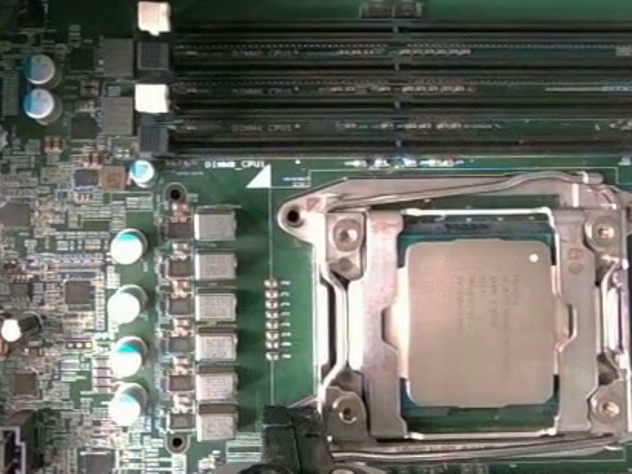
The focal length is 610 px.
How wide is the dull silver-grey square cpu, for grasping purposes? (in cm) Round it. Digits only. 4
Tell me the distance between the dull silver-grey square cpu at x=478, y=318 and the thin silvery windowed cpu cover at x=589, y=321. (in cm) Round it. Digits only. 3
